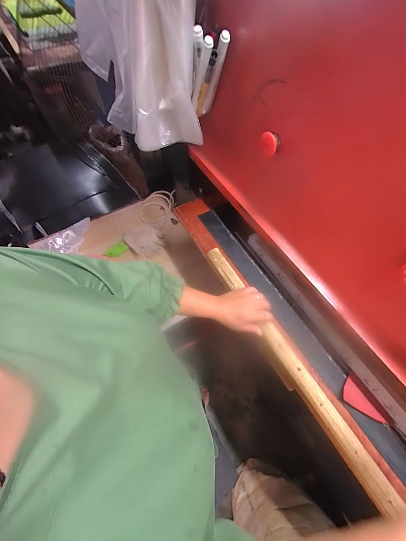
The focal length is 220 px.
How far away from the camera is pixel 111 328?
270 millimetres

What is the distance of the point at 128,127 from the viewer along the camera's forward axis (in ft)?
1.46

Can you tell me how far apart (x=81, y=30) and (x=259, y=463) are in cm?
184.1

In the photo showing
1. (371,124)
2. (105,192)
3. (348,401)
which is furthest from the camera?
(105,192)

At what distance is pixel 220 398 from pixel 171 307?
122.7 cm

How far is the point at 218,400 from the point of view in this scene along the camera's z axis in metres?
1.39

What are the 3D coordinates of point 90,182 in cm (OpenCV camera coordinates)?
(-70.4, -54.9, 140.4)

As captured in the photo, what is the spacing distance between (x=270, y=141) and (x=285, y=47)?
0.11 metres

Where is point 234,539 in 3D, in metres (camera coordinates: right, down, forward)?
(0.039, 0.327, 0.273)

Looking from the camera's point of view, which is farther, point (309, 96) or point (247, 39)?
point (247, 39)

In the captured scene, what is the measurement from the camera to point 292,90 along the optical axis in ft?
1.07

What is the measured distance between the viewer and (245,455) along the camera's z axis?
1.20m

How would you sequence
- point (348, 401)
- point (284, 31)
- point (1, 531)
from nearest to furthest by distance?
point (1, 531) < point (284, 31) < point (348, 401)

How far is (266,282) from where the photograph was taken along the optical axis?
22.18 inches

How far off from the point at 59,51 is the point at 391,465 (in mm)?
2336

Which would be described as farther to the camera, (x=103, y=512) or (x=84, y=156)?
(x=84, y=156)

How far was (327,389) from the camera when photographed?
0.45 metres

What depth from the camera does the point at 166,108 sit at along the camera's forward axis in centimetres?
43.9

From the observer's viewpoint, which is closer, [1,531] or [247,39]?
[1,531]

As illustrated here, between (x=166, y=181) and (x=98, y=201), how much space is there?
0.61 metres

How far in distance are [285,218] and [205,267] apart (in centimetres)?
49.9

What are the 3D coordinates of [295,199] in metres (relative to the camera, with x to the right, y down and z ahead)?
(0.188, -0.144, 0.458)

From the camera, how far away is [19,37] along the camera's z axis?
5.929 feet
